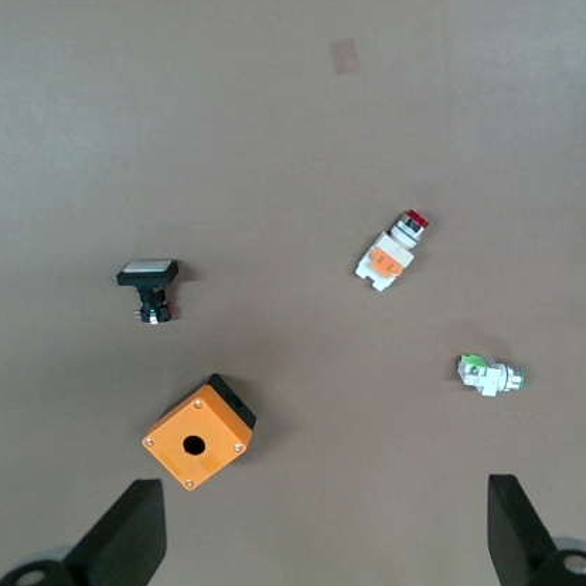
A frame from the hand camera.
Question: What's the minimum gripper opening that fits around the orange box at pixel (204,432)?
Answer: 95 millimetres

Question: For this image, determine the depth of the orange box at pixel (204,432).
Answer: 525 millimetres

